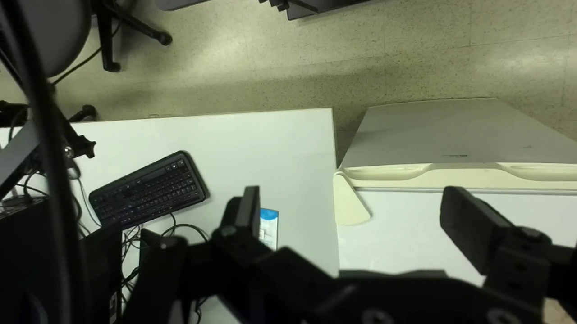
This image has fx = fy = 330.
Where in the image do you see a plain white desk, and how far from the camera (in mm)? [288, 144], 842 mm
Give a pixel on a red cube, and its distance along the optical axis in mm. Not in frame
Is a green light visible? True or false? False
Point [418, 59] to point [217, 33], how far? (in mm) 943
